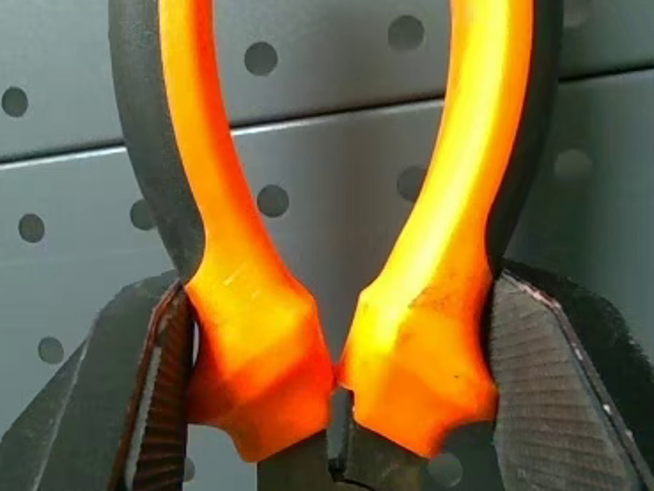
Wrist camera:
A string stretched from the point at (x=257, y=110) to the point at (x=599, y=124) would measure 0.057 metres.
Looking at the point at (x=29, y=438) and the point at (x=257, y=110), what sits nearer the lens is the point at (x=29, y=438).
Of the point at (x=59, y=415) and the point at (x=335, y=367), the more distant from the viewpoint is the point at (x=335, y=367).
